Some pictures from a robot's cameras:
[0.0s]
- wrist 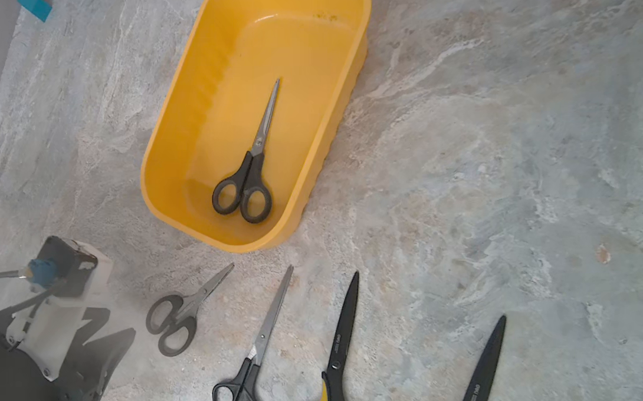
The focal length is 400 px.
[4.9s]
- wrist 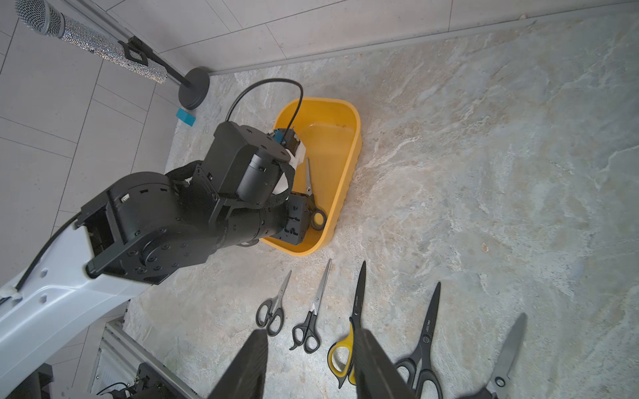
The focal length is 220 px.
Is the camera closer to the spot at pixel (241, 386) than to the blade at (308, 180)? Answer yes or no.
yes
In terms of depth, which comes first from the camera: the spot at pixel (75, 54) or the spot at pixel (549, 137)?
the spot at pixel (549, 137)
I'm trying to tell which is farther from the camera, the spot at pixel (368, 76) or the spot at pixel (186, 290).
the spot at pixel (186, 290)
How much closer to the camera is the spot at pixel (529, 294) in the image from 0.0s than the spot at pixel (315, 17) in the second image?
9.3 centimetres
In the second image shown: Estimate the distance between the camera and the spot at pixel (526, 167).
~30.0 centimetres
